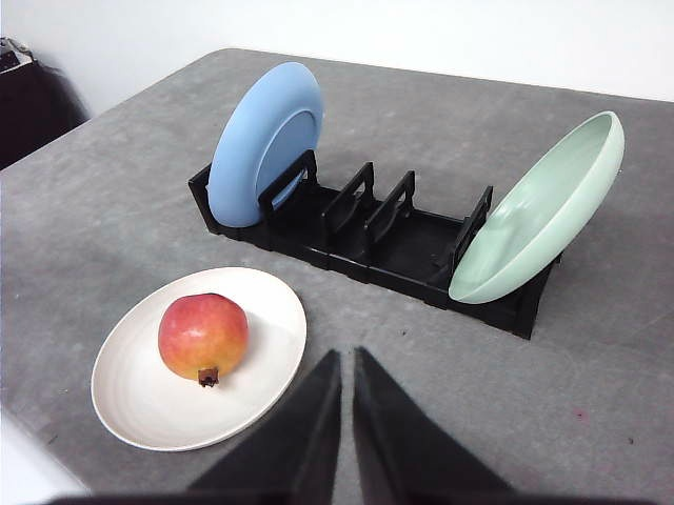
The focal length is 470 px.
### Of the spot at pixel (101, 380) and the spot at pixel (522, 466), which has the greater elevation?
It's the spot at pixel (101, 380).

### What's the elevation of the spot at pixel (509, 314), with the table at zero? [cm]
Its height is 2.3 cm.

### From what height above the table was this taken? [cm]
The camera is at 37.5 cm.

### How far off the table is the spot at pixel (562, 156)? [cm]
It's 10.0 cm up.

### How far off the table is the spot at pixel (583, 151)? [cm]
It's 11.9 cm up.

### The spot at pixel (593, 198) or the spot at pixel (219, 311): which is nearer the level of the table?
It's the spot at pixel (219, 311).

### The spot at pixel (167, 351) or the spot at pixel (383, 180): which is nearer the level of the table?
The spot at pixel (383, 180) is lower.

